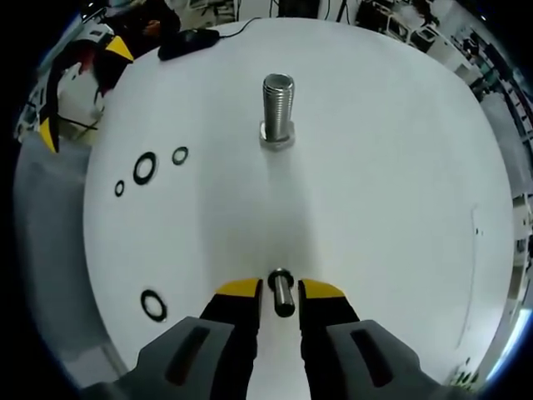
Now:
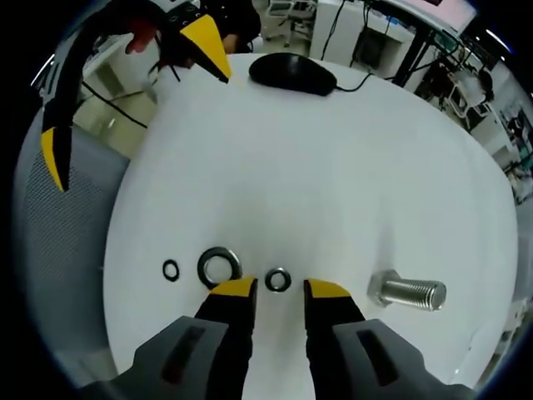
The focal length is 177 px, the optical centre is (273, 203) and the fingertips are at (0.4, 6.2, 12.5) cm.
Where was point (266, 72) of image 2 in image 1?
[169, 50]
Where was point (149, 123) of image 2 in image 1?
[99, 125]
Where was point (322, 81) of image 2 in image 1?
[209, 37]
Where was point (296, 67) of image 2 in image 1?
[190, 37]
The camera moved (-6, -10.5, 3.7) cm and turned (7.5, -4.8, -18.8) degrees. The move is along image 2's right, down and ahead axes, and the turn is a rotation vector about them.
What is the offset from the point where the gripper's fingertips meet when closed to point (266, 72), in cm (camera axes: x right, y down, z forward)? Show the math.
In image 1: (169, 50)
Lens distortion: too large to triangulate
Depth by eye ≈ 17.0 cm
Right of the camera ≈ -0.7 cm
Down from the camera ≈ -15.7 cm
Offset = (right, down, depth) - fingertips = (-0.7, -15.7, 17.0) - (0.4, 6.2, 12.5) = (-1.1, -21.9, 4.5) cm
Would the fingertips close on that exact spot? no
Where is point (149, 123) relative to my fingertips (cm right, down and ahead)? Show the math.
In image 1: (99, 125)
Lens distortion: too large to triangulate
Depth by eye ≈ 17.3 cm
Right of the camera ≈ -16.3 cm
Down from the camera ≈ -10.5 cm
Offset = (right, down, depth) - fingertips = (-16.3, -10.5, 17.3) - (0.4, 6.2, 12.5) = (-16.7, -16.7, 4.8) cm
Would the fingertips close on that exact spot? no
